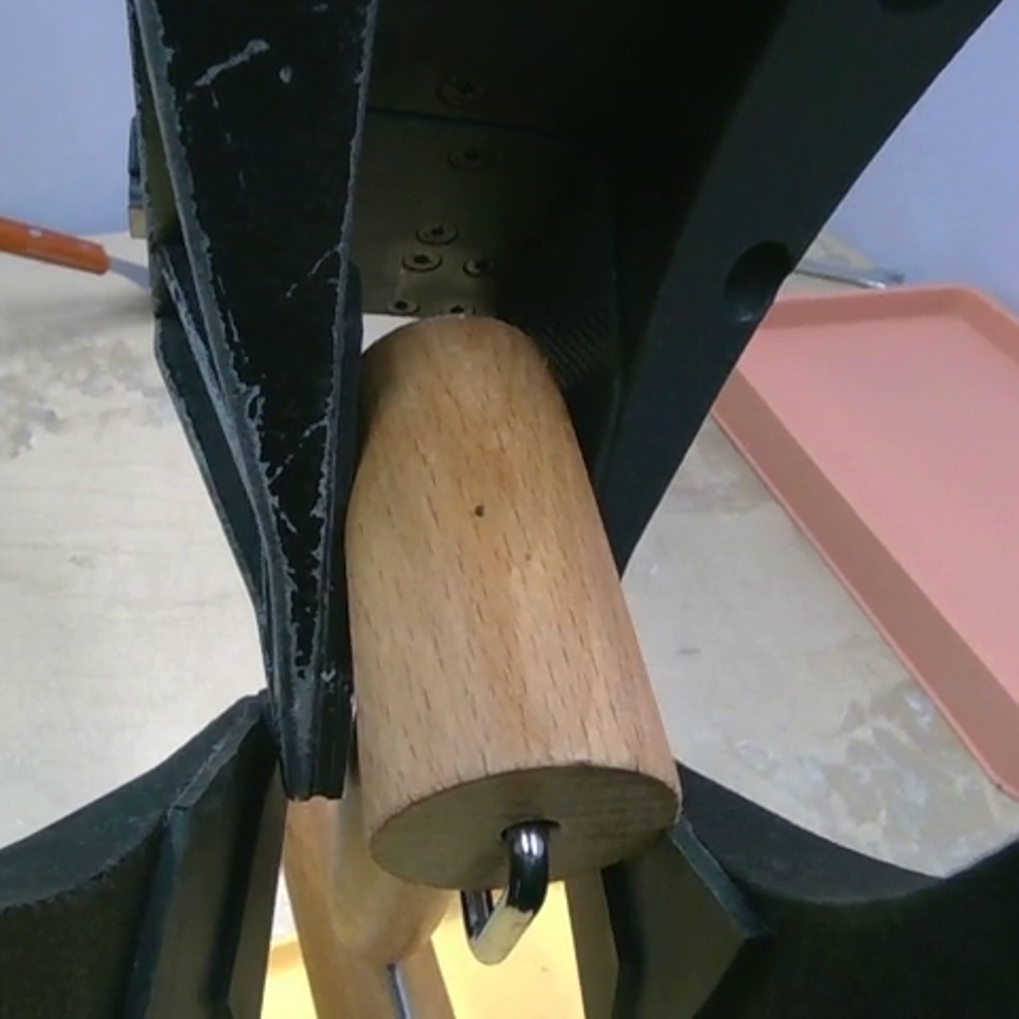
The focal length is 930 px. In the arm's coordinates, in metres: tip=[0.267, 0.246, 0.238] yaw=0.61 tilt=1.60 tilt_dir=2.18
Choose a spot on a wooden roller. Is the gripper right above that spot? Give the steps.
Wooden roller: at (508, 720)
Where the gripper would land: (423, 684)
Offset right in the image ≈ 0.005 m
Offset up in the image ≈ -0.041 m
Image right, in the arm's axes = (cos(yaw), sin(yaw)) = (cos(0.61), sin(0.61)) = (0.820, 0.573)
Image up, in the arm's axes = (-sin(yaw), cos(yaw)) = (-0.573, 0.820)
Move = offset right × image right + offset up × image up = 0.005 × (0.820, 0.573) + (-0.041) × (-0.573, 0.820) = (0.028, -0.031) m
Goal = tip + move = (0.267, 0.246) + (0.028, -0.031) = (0.295, 0.215) m
Length of the move = √(0.028² + (-0.031)²) = 0.042 m
Lined up (within 0.02 m)? 0.042 ≥ 0.02, so no
